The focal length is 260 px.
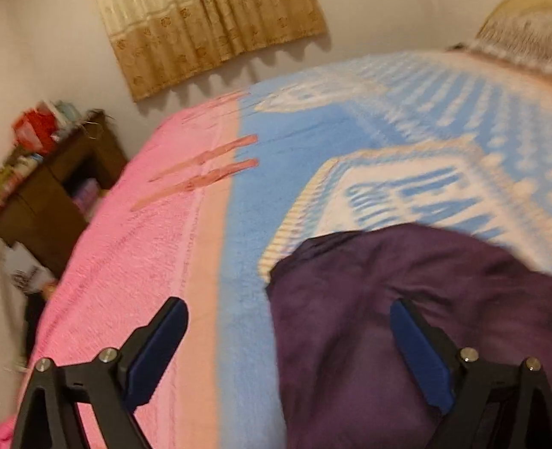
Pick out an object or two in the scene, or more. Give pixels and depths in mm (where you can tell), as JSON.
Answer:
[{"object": "pink blanket", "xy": [132, 244], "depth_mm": 419}, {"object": "dark purple padded jacket", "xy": [351, 350]}]

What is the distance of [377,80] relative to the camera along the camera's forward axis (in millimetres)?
746

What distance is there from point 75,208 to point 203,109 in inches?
39.13

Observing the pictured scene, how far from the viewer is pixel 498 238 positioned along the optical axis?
0.762 feet

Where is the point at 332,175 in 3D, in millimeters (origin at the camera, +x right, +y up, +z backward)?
(90, 78, -406)

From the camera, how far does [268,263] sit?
1.028ft

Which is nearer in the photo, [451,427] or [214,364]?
[451,427]

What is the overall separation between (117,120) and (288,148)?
1915 mm

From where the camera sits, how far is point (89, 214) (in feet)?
4.65

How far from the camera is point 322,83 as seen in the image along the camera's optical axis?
0.84 meters

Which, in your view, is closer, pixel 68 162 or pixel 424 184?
pixel 424 184

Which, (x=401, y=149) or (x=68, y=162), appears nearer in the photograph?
(x=401, y=149)

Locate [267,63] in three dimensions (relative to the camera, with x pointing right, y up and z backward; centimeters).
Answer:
(-7.2, 114.9, -162.0)

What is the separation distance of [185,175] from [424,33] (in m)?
2.08

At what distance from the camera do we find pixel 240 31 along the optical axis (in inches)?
55.23

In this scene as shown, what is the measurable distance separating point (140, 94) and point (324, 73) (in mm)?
1410

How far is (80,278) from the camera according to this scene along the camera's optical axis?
0.39 m

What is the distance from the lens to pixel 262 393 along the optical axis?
0.644ft
